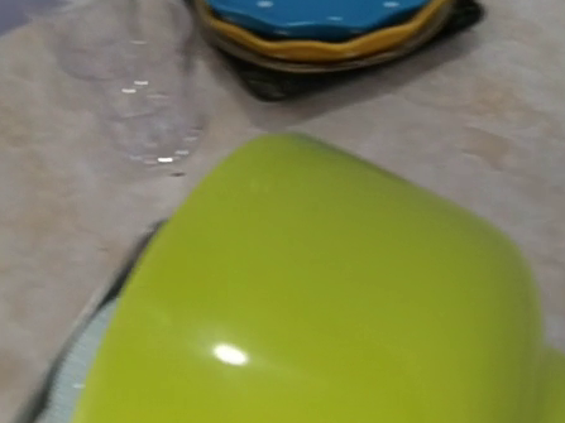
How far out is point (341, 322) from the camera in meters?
0.070

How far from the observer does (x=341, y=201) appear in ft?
0.279

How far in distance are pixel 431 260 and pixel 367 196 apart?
0.046ft

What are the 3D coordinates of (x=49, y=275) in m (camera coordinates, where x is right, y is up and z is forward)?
(-0.149, -0.040, 0.397)

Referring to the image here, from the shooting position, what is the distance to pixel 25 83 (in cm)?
50.4

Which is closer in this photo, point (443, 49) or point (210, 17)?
point (210, 17)

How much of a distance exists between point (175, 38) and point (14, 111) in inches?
5.83

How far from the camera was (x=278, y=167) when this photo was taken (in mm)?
88

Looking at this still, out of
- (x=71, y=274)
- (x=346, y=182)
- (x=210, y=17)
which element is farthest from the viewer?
(x=210, y=17)

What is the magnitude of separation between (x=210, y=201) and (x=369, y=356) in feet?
0.092

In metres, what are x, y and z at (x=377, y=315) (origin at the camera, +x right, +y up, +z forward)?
(0.011, -0.012, 0.071)

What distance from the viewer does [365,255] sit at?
78 mm

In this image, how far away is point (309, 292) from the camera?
73mm

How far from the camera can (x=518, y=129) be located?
1.402 feet

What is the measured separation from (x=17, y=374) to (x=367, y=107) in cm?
29.0

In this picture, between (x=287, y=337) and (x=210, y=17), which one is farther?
(x=210, y=17)

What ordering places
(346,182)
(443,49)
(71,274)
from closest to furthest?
(346,182) < (71,274) < (443,49)

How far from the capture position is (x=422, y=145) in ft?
1.399

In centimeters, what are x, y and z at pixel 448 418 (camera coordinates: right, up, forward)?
(1.7, -2.2, 6.4)

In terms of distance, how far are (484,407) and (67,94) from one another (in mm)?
479

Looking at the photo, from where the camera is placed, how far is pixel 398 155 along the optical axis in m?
0.424

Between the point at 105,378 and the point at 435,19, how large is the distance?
420mm

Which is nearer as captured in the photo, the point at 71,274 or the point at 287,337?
the point at 287,337
